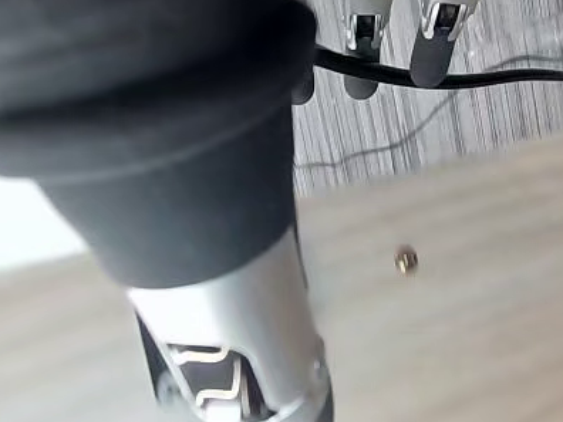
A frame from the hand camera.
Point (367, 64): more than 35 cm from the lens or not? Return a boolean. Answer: false
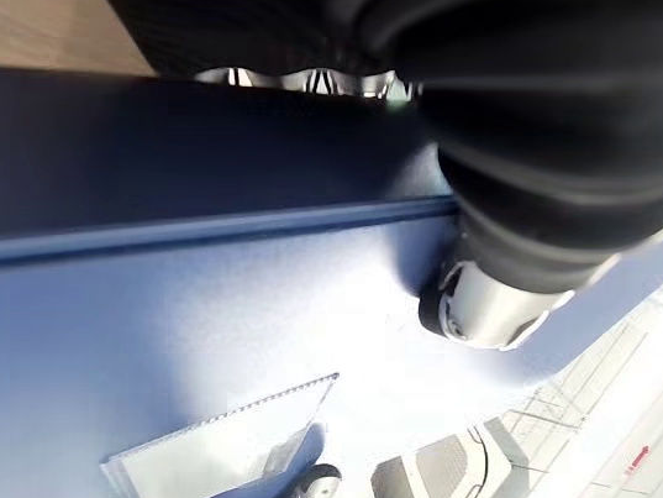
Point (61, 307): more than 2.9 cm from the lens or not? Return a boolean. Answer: true
